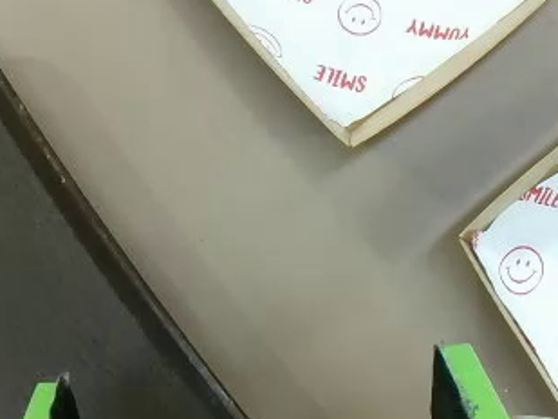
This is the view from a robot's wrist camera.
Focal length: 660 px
<question>Estimate the camera's range to the surface at (31, 188). Answer in millimeters. Digits only.</question>
<answer>255</answer>
<question>Depth estimate for the surface at (428, 199), please. Answer in millimeters. Digits only.</question>
<answer>244</answer>
<question>Find the depth of the surface at (360, 177). Answer in millimeters. Digits only.</question>
<answer>247</answer>
